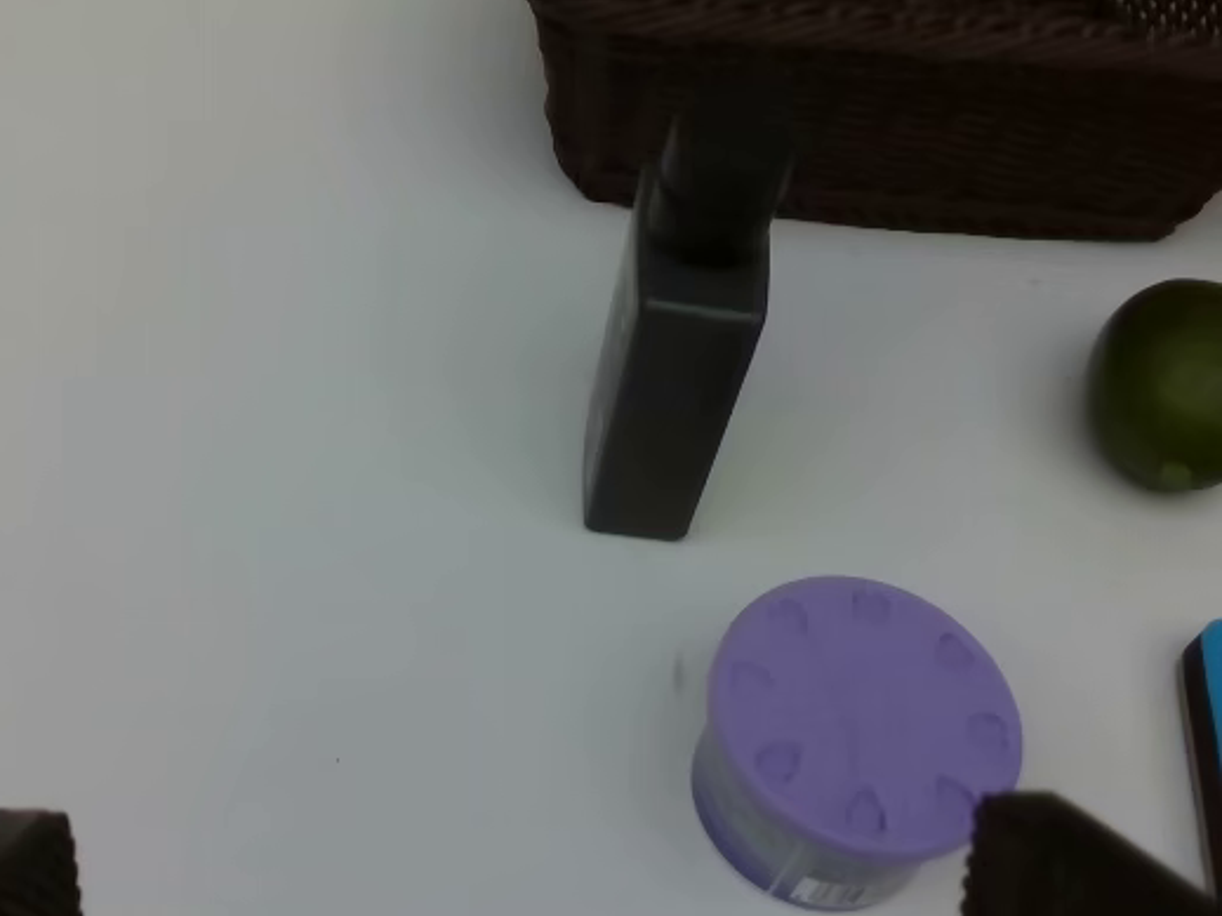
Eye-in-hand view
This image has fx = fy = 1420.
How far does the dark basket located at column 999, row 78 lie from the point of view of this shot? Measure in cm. 45.4 cm.
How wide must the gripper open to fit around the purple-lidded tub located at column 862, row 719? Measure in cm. 8.4 cm.
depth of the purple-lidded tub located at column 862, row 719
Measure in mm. 349 mm.
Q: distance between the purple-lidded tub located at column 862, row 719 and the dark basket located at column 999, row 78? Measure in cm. 22.5 cm.
